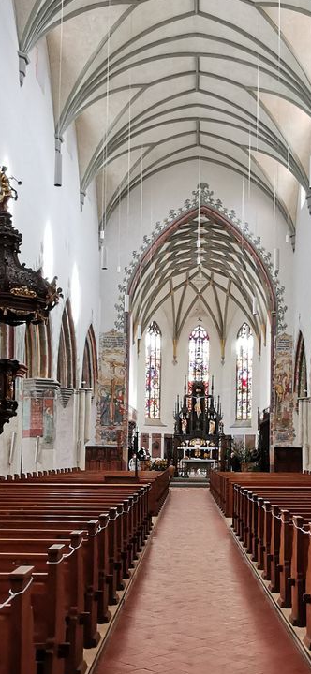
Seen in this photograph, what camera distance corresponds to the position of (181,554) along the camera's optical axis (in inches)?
399

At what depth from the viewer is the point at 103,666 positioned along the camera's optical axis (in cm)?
483

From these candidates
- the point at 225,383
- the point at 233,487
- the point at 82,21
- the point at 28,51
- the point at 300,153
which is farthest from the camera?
the point at 225,383

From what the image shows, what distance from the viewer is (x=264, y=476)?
18.1m

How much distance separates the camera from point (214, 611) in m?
6.38

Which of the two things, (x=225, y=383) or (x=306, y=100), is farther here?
(x=225, y=383)

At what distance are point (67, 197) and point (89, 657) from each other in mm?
18735

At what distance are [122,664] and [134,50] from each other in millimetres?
19881

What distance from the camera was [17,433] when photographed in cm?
1673

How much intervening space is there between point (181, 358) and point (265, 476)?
29.2 m

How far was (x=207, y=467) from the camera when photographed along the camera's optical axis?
37715mm

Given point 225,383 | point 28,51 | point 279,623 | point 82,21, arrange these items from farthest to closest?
point 225,383, point 82,21, point 28,51, point 279,623

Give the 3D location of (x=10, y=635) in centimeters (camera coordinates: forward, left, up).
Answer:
(297, 55, -113)

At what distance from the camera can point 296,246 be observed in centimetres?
2795

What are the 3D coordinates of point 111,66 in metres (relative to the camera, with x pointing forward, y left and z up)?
(22.10, 1.12, 7.00)

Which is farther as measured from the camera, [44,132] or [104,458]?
[104,458]

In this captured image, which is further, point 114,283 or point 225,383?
point 225,383

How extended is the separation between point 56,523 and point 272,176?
24053 mm

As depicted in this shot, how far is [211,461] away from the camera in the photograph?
37.5 m

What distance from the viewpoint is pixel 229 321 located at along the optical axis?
1839 inches

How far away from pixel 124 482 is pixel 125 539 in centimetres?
746

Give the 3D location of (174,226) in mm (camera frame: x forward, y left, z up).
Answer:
(30552, -739, 4035)

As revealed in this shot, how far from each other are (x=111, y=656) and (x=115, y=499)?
3.95m
